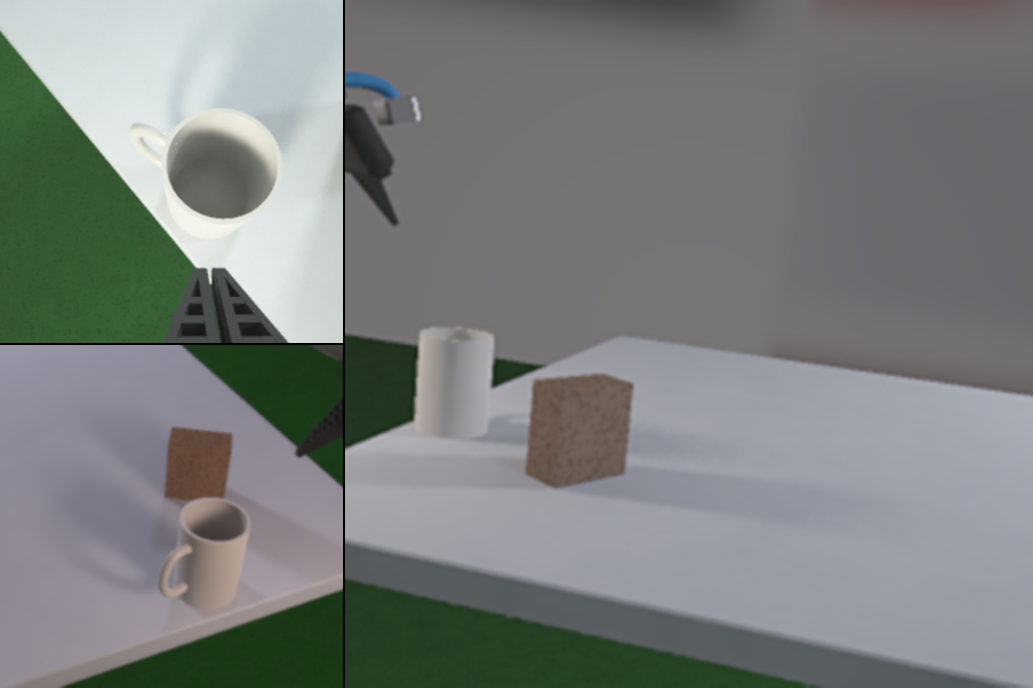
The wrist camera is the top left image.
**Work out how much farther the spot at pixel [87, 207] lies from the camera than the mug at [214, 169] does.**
I'd say 36.6 inches.

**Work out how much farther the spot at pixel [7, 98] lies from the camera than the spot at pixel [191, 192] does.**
I'd say 41.7 inches.

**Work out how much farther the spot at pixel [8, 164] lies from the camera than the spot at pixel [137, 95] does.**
I'd say 37.6 inches.

